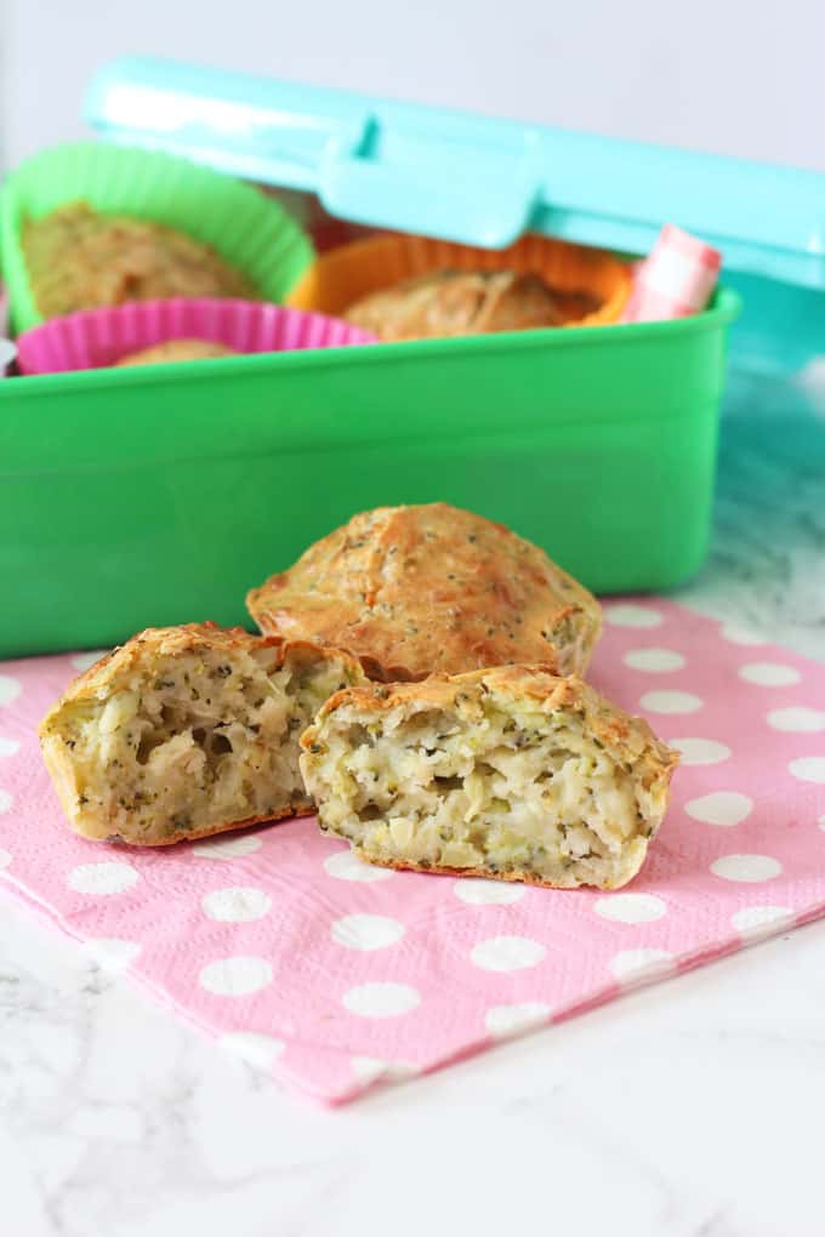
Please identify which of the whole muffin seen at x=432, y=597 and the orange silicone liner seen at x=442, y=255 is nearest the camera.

The whole muffin

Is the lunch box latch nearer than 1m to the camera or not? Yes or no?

Yes

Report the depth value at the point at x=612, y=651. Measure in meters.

0.494m

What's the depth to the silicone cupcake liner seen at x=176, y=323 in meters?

0.550m

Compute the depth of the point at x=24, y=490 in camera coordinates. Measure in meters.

0.471m

